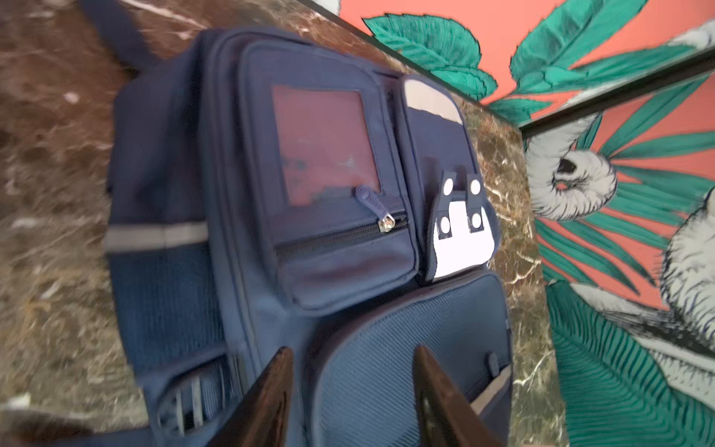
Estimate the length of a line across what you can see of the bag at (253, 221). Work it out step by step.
True size ~ 34.5 cm
Opposite edges: (106, 236), (487, 199)
Size in pixels = sqrt((487 - 106)**2 + (236 - 199)**2) = 383 px
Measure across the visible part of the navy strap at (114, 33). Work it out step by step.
True size ~ 2.5 cm
Opposite edges: (104, 41), (132, 22)
Size in pixels = sqrt((132 - 104)**2 + (41 - 22)**2) = 34 px
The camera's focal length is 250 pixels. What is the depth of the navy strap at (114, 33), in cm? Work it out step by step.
Distance from the camera = focal length * true size / size in pixels = 250 * 2.5 / 34 = 18.4 cm
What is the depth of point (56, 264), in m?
0.15
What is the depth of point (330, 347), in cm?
16.0
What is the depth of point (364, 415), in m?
0.17
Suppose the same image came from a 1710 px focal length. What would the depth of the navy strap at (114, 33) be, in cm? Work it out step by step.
Distance from the camera = focal length * true size / size in pixels = 1710 * 2.5 / 34 = 125.7 cm
